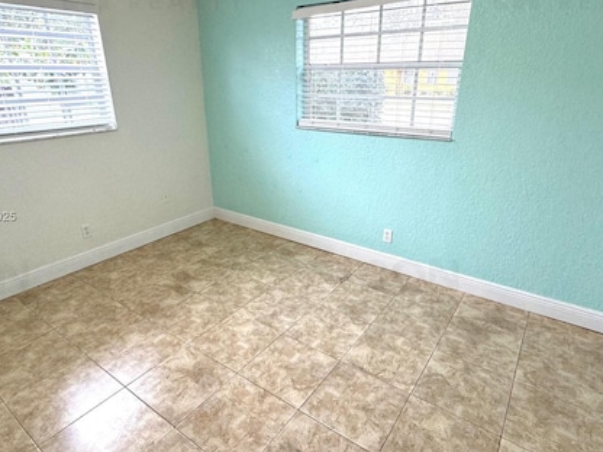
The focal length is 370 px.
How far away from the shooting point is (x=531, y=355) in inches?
82.5

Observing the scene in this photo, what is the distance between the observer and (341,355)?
6.87ft

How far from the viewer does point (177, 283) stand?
2.79m

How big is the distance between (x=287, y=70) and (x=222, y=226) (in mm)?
1670

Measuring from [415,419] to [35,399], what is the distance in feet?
5.87

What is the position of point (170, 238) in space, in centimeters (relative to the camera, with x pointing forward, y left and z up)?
(354, 126, -11)

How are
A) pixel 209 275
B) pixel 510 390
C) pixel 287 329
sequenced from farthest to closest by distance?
1. pixel 209 275
2. pixel 287 329
3. pixel 510 390

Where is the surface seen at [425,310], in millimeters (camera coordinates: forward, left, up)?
(2483, -806, -551)

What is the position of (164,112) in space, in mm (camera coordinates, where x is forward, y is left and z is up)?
(3286, 1226, 1018)

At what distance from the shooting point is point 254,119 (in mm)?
3322

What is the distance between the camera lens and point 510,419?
1.72 metres

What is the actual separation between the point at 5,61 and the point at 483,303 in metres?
3.47

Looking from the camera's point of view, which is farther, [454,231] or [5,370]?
[454,231]

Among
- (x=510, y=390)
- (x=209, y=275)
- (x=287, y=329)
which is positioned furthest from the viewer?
(x=209, y=275)

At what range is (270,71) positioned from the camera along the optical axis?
10.1 feet

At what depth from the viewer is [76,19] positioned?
8.51ft

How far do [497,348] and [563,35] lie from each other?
1713mm

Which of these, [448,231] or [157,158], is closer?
[448,231]

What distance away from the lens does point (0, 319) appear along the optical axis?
7.72ft

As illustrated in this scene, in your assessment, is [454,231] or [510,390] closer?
[510,390]

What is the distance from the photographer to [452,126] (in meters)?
2.41

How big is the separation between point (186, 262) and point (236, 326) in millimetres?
999

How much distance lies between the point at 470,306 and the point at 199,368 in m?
1.76
